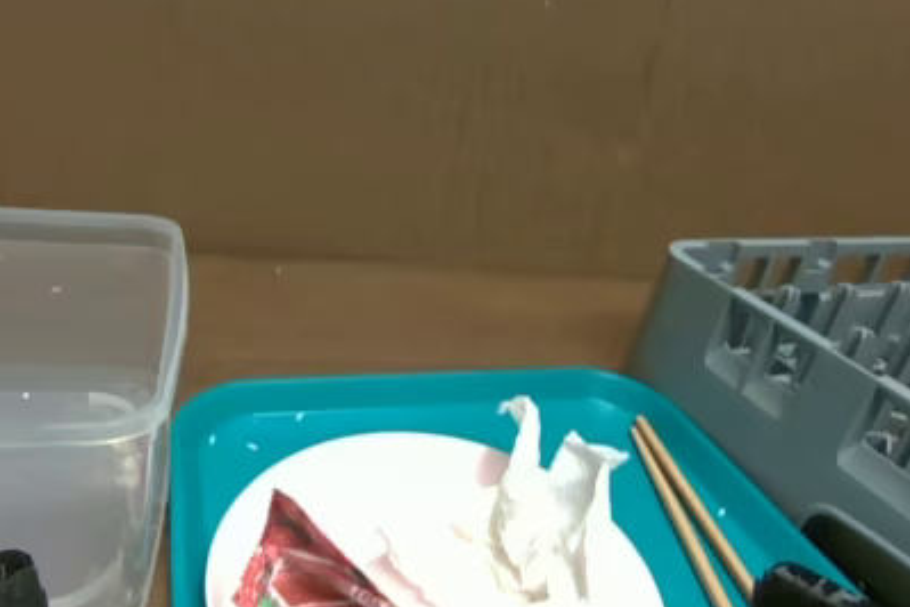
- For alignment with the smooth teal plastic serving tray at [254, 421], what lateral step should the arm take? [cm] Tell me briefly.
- About 8.1 cm to the left, I think.
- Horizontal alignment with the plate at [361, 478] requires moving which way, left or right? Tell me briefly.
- Hmm, left.
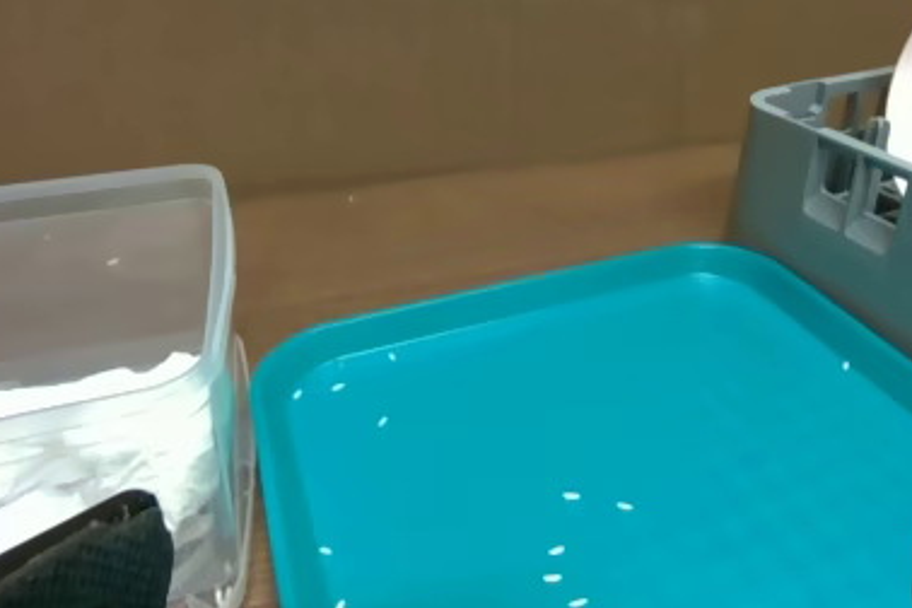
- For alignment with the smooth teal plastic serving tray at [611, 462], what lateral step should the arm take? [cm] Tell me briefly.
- About 2.8 cm to the right, I think.
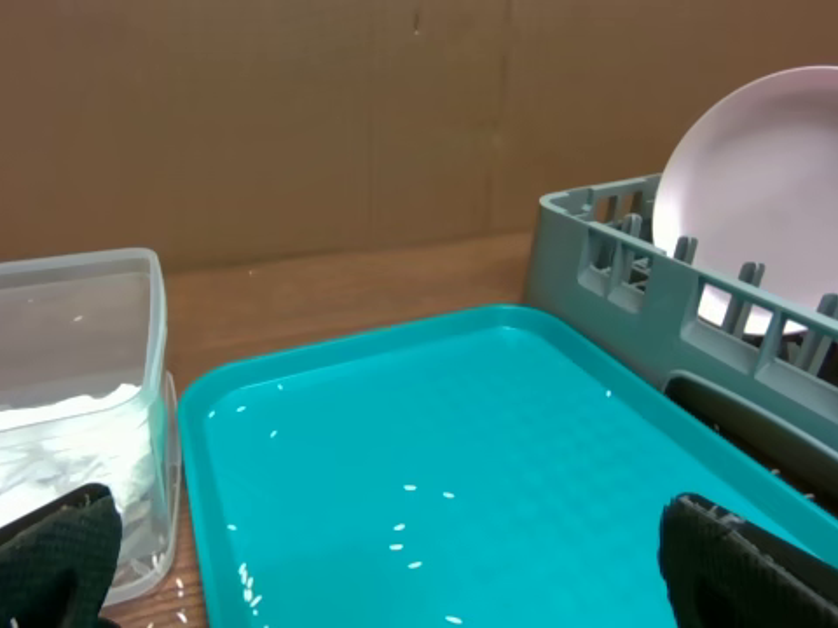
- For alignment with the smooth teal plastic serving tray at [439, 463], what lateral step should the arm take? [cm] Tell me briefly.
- About 2.8 cm to the right, I think.
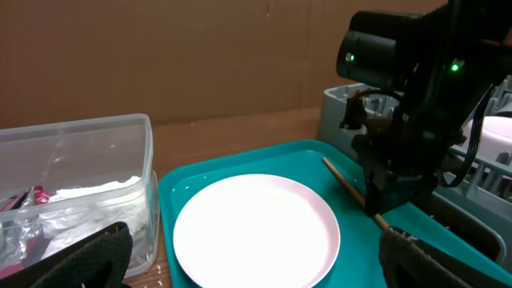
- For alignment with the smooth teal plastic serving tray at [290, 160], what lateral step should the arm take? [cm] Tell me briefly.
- About 5.8 cm to the right, I think.
